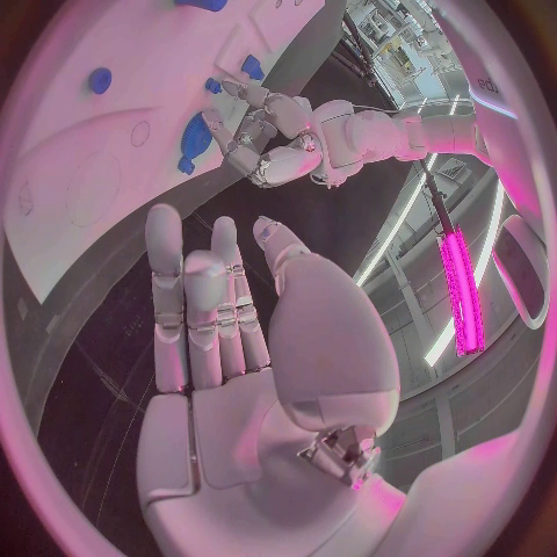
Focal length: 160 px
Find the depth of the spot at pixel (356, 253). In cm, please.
117.4 cm.

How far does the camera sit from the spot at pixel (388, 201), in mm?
976 mm.

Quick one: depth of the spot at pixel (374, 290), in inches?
98.7 in.

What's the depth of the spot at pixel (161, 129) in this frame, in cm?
11.9 cm.

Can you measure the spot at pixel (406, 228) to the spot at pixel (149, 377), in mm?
3633 mm.

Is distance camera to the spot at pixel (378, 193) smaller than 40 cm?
No.

